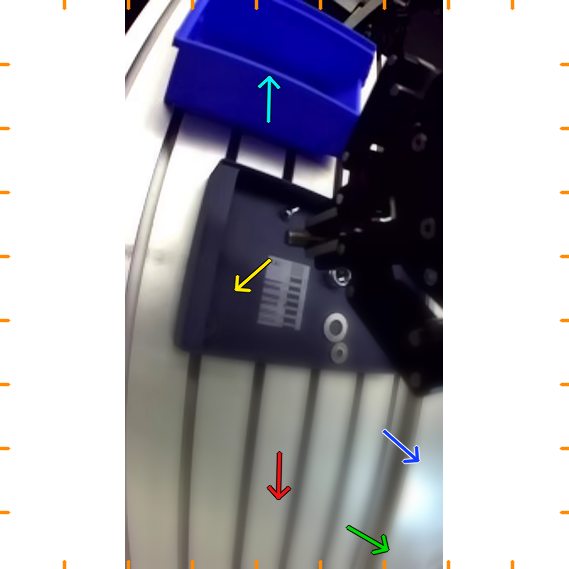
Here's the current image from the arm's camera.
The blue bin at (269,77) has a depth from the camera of 170 mm.
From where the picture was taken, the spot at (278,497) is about 241 mm away.
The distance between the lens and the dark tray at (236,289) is 224 mm.
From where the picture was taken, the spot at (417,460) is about 305 mm away.
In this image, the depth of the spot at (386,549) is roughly 287 mm.
